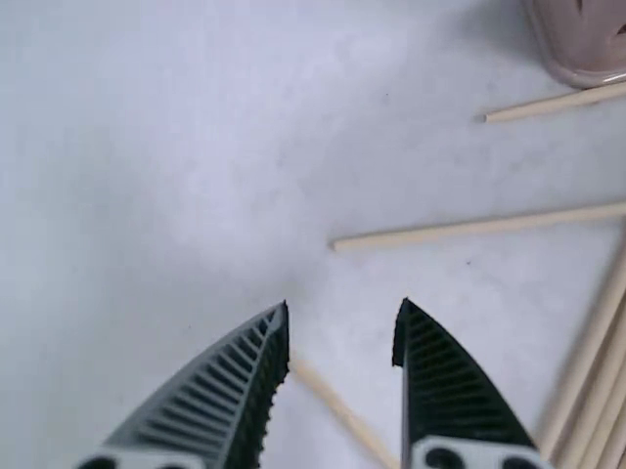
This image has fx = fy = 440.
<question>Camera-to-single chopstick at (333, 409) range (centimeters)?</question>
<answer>16.6 cm.</answer>
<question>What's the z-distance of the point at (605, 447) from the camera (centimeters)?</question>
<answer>14.9 cm.</answer>
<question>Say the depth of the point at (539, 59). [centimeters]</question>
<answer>17.1 cm.</answer>
